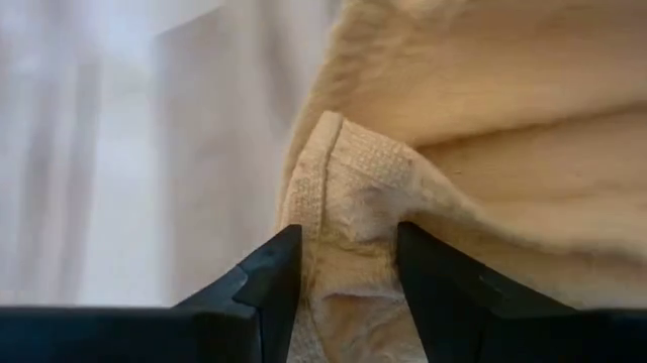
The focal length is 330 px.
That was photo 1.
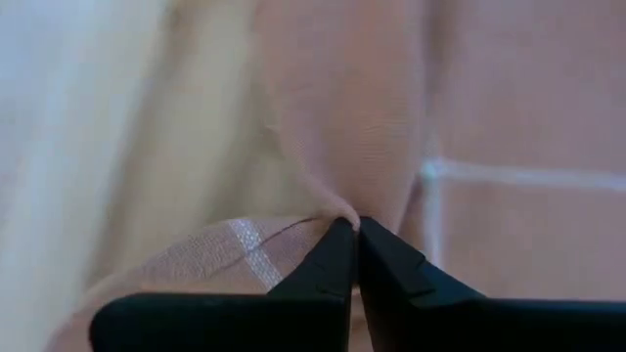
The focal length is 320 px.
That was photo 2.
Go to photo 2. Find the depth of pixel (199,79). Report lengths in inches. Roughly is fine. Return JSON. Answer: {"result_in": 6}
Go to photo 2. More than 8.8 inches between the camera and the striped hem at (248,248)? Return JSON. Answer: {"result": false}
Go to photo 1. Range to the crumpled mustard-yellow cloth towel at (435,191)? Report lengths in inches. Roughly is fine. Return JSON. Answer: {"result_in": 4}
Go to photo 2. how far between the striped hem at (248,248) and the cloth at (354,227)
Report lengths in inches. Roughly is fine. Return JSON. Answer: {"result_in": 2}
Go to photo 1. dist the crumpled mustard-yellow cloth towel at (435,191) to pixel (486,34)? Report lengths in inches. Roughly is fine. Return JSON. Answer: {"result_in": 2}
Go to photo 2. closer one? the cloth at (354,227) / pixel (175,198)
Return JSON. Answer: {"result": "cloth at (354,227)"}
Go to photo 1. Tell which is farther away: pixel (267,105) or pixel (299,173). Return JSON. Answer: {"result": "pixel (267,105)"}
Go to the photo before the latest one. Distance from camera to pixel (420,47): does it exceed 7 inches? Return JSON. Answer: {"result": false}
